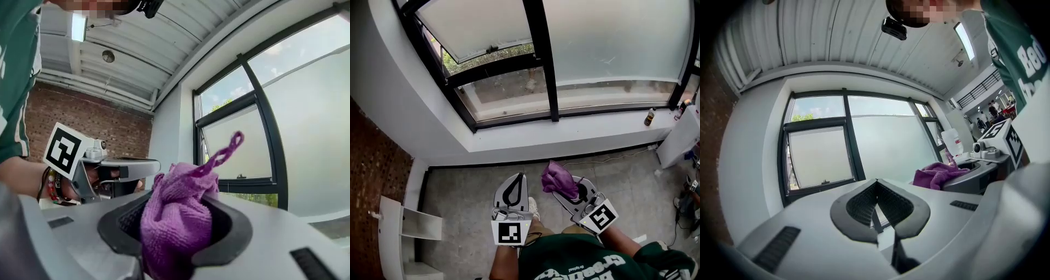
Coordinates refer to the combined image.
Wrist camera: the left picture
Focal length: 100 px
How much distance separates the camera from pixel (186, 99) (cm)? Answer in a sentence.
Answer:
Pixel (186, 99) lies at roughly 153.2 cm from the camera.
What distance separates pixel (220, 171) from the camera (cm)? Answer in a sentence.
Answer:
Pixel (220, 171) has a depth from the camera of 119.1 cm.
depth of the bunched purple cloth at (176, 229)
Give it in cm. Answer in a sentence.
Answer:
The range from the camera to the bunched purple cloth at (176, 229) is 5.7 cm.
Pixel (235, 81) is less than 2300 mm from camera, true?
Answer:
Yes
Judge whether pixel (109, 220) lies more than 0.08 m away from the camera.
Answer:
No
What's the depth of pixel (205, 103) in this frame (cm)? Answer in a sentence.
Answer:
In this image, the depth of pixel (205, 103) is roughly 153.8 cm.
